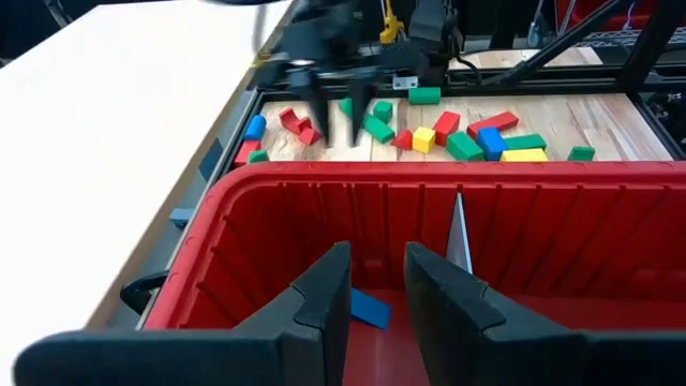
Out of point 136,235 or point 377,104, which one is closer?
point 136,235

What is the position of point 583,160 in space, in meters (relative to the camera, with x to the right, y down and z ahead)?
(0.367, -0.055, 0.531)

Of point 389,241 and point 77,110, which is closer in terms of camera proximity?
point 389,241

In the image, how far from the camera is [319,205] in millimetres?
343

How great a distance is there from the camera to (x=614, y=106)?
2.046 feet

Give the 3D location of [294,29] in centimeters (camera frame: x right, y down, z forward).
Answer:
(-5.0, -16.0, 33.2)

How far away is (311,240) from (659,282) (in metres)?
0.365

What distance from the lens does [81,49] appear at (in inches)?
37.31

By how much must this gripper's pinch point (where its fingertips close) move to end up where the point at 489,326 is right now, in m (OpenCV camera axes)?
(0.014, 0.003, -0.051)

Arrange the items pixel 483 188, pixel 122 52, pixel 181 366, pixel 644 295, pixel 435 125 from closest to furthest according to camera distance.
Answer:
pixel 181 366 < pixel 483 188 < pixel 644 295 < pixel 435 125 < pixel 122 52

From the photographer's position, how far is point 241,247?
31.6cm

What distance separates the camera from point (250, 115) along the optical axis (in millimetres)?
712

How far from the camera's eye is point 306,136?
25.54 inches

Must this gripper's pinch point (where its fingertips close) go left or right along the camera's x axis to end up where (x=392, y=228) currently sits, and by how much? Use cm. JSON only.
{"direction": "right", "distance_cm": 3.8}

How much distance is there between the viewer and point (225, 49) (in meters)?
0.858

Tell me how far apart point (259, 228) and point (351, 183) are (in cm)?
10.0

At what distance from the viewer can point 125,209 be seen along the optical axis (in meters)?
0.529

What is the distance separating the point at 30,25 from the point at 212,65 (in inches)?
115.97

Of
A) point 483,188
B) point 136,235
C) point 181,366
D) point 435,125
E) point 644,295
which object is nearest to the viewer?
point 181,366

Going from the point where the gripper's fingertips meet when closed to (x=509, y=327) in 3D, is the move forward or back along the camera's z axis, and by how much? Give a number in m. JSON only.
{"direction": "back", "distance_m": 0.052}

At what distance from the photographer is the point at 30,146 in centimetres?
66.6

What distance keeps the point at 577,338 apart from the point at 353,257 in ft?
1.204

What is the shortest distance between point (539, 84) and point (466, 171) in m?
0.498

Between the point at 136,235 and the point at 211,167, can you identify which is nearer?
the point at 136,235

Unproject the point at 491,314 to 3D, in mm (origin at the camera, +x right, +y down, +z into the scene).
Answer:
(26, 21, 62)

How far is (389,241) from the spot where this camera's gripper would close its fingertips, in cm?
26.8

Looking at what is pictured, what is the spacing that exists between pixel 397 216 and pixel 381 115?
36.3 cm
